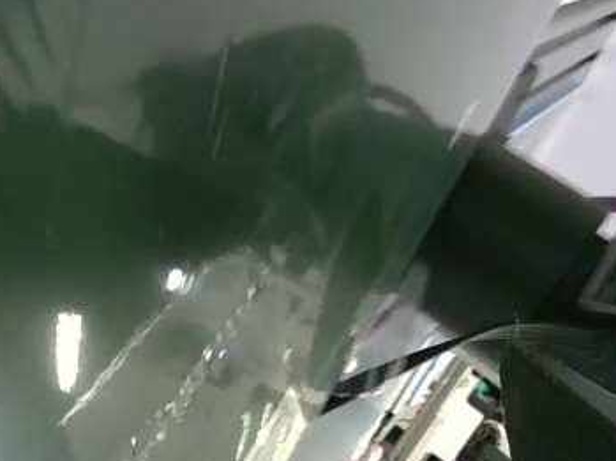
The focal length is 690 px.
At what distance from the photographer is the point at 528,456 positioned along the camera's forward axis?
12.6 centimetres

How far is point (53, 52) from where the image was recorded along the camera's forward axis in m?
0.065

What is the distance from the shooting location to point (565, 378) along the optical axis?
120 mm

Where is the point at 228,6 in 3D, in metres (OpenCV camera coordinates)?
(-0.009, -0.026, 0.083)

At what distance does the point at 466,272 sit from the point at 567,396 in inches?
3.94

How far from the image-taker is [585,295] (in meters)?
0.192

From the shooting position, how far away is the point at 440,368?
0.902 metres

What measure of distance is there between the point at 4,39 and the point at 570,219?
0.585 feet

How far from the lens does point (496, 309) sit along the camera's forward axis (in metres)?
0.207

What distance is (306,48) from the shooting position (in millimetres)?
103

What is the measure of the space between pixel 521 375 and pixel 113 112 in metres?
0.093

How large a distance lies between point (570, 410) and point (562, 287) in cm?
9.7

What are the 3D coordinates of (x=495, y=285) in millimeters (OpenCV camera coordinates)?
(56, 17, 205)

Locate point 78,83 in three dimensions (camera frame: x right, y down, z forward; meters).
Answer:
(-0.023, -0.014, 0.069)

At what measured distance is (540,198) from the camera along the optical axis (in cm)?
20.8

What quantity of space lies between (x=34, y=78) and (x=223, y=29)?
0.027 metres

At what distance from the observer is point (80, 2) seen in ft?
0.214
